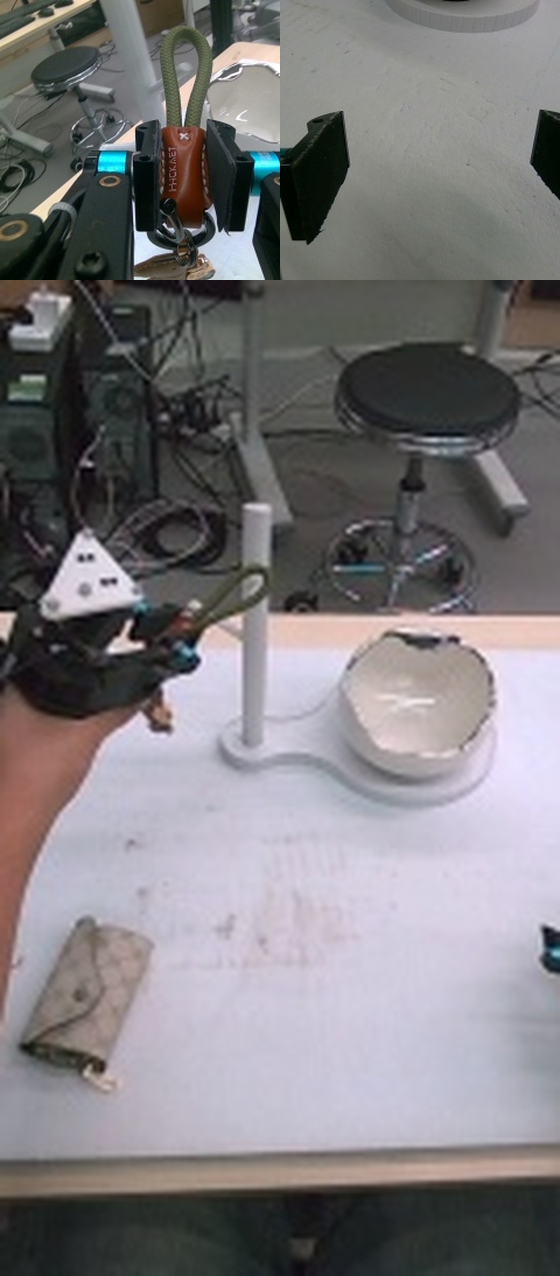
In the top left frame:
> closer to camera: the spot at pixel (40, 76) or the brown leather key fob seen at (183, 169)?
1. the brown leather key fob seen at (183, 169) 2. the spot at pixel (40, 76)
1. the brown leather key fob seen at (183, 169)
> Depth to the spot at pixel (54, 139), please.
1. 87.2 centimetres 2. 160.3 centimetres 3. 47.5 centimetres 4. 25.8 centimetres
2. 160.3 centimetres
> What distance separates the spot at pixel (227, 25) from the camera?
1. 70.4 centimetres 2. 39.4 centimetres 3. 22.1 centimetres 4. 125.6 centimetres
4. 125.6 centimetres
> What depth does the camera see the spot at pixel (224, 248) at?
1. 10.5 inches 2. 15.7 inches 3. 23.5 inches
1. 10.5 inches
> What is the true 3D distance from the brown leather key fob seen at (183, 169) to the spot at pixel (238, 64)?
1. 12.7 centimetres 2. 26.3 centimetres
2. 26.3 centimetres
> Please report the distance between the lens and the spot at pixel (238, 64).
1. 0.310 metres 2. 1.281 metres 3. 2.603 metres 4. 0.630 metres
1. 0.310 metres
